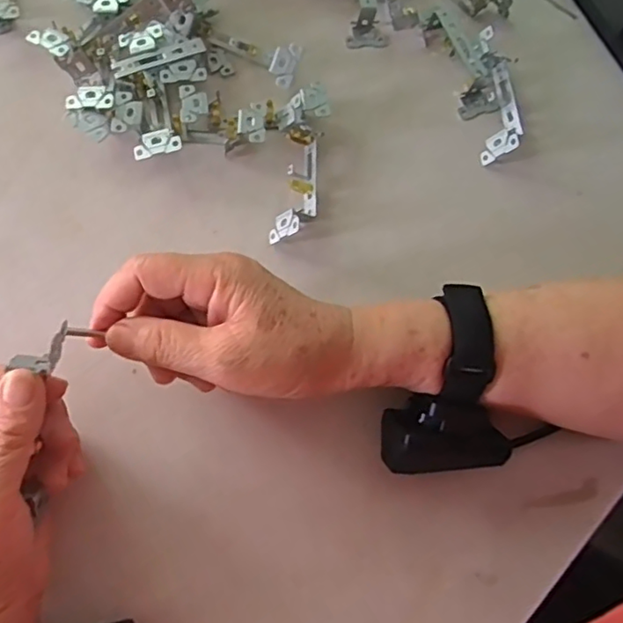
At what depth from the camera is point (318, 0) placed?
45.5cm

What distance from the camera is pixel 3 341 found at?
0.361 metres

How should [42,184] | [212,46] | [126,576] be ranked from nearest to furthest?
[126,576] < [42,184] < [212,46]

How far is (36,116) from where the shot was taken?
1.314ft

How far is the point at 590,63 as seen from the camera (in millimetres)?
477

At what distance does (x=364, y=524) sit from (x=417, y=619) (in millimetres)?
56

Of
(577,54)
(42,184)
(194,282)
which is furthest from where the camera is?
(577,54)

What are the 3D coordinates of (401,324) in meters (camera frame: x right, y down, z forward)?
(0.048, 0.005, 0.325)

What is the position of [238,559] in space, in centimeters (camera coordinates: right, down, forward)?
(-4.5, 14.2, 35.8)

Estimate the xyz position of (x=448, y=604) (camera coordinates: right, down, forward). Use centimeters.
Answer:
(7.6, 16.4, 35.9)

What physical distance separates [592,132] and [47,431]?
0.439 metres

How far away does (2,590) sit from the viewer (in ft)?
0.883

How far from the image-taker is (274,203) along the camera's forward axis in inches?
16.21

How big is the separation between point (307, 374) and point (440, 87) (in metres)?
0.280

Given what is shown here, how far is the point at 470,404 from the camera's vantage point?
0.340 meters

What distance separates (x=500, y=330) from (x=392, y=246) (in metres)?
0.109

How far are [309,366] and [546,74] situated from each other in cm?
32.8

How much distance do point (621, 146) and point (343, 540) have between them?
36.0cm

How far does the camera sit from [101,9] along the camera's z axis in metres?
0.405

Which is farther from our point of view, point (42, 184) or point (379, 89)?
point (379, 89)

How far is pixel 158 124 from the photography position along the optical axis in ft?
1.340

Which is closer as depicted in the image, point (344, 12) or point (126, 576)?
point (126, 576)

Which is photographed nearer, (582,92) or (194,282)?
(194,282)
